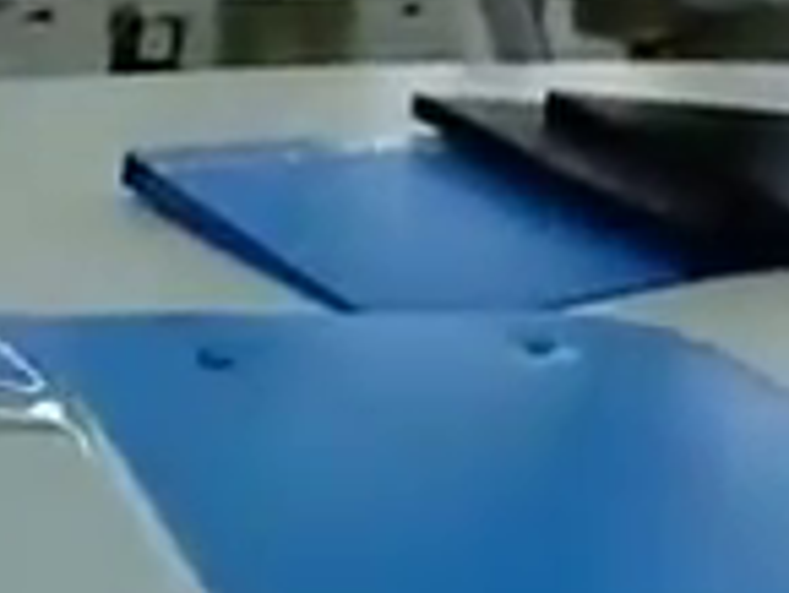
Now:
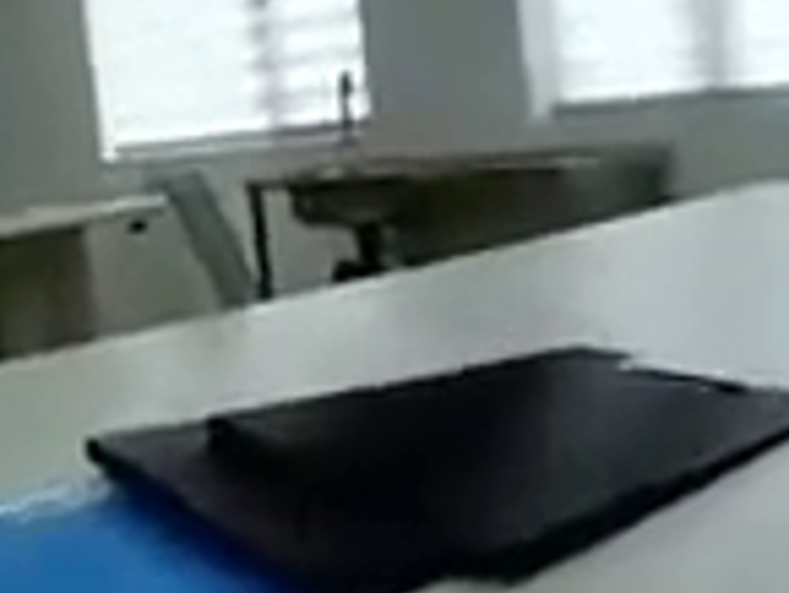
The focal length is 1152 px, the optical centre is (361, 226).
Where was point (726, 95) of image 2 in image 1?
out of view
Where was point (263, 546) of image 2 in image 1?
[609, 193]
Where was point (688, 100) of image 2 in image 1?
out of view
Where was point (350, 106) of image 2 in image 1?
out of view
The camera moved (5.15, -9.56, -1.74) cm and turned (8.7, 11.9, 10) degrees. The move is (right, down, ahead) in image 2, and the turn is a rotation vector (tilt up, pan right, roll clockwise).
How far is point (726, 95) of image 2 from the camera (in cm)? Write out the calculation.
Match in image 1: out of view, so can't triangulate
Depth by eye ≈ 273.1 cm
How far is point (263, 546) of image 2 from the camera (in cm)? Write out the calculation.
Match in image 1: (609, 193)
Lens distortion: too large to triangulate
Depth by eye ≈ 51.5 cm
